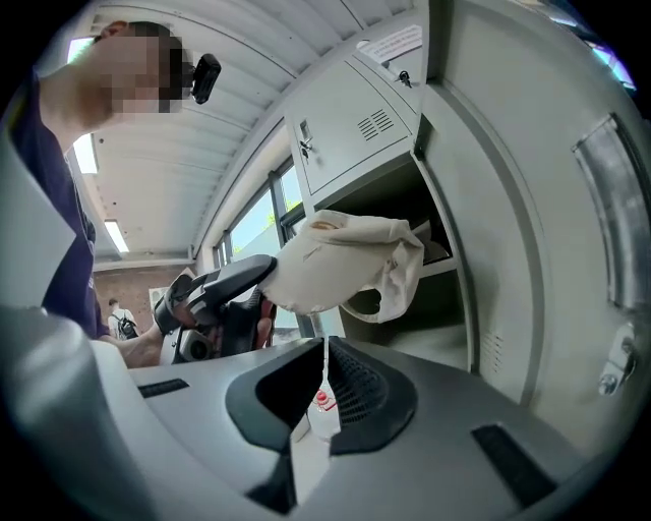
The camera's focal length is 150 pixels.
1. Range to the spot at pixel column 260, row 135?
121.1 centimeters
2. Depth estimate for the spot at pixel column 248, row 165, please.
146.4 centimeters
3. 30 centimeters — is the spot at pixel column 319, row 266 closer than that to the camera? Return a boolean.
True
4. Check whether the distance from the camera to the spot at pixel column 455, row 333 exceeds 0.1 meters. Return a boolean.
True
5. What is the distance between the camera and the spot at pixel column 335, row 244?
14.4 centimeters
